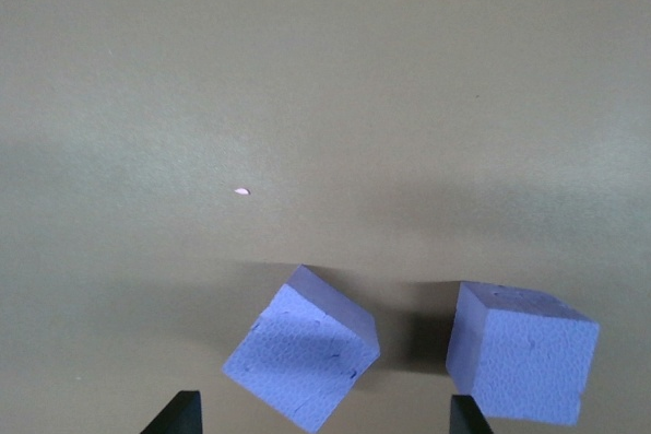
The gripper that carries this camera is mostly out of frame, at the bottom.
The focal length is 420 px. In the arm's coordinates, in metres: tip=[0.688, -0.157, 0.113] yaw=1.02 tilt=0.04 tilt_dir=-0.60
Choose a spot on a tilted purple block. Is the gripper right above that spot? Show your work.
Tilted purple block: pixel (304, 349)
Spot straight below the gripper: (333, 362)
Error right in the picture ≈ -0.015 m
Error up in the picture ≈ 0.009 m
Picture right, in the arm's axes = (cos(yaw), sin(yaw)) = (cos(1.02), sin(1.02)) = (0.523, 0.852)
Picture up, in the arm's axes = (-sin(yaw), cos(yaw)) = (-0.852, 0.523)
Move = error right × picture right + error up × picture up = -0.015 × (0.523, 0.852) + 0.009 × (-0.852, 0.523) = (-0.016, -0.008) m
New position = tip + move = (0.688, -0.157) + (-0.016, -0.008) = (0.672, -0.165) m
Distance to move = √((-0.016)² + (-0.008)²) = 0.018 m
Lined up (within 0.02 m)? 0.018 < 0.02, so yes
